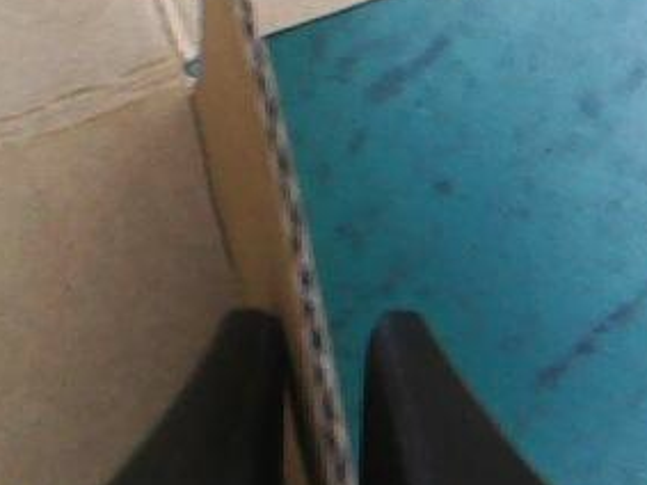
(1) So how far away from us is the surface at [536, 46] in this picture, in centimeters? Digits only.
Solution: 16.8
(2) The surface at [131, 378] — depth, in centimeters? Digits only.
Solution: 18.1
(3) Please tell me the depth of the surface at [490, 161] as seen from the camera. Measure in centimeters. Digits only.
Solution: 17.1
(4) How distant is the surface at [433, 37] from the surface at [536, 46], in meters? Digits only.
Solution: 0.015
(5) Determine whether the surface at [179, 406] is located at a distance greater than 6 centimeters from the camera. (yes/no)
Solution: yes
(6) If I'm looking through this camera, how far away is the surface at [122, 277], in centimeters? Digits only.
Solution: 17.8
